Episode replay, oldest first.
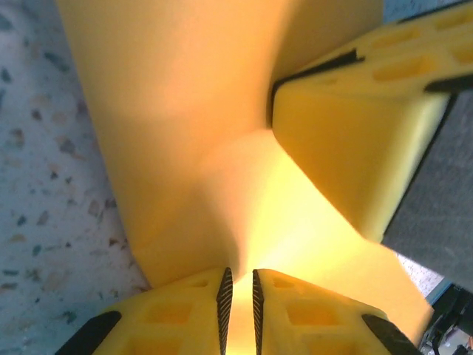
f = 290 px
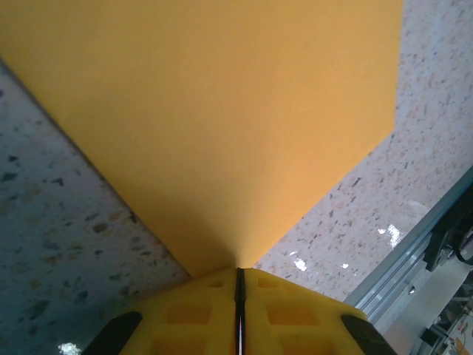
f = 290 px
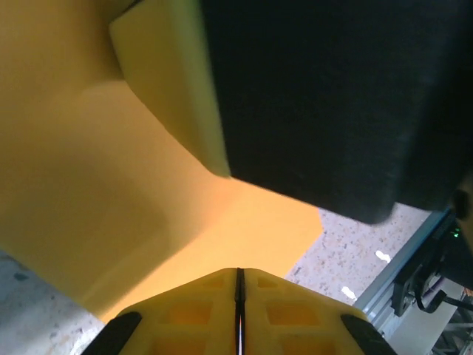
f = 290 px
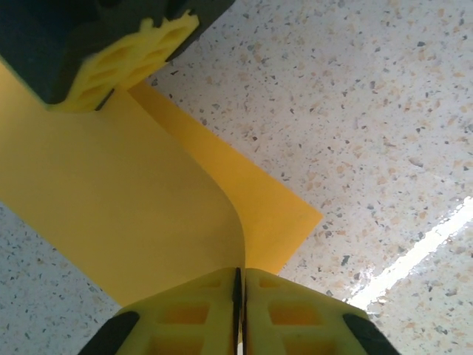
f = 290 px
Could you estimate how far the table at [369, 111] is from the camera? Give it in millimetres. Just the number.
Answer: 131
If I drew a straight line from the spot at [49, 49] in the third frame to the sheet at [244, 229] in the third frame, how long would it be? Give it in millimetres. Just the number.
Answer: 89
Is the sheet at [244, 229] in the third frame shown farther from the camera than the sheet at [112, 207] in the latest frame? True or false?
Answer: False.
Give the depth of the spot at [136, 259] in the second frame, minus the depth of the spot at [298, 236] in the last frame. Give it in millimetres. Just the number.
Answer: -71
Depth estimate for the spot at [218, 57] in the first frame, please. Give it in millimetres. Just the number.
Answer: 60
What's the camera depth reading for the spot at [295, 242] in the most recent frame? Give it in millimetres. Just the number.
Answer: 140
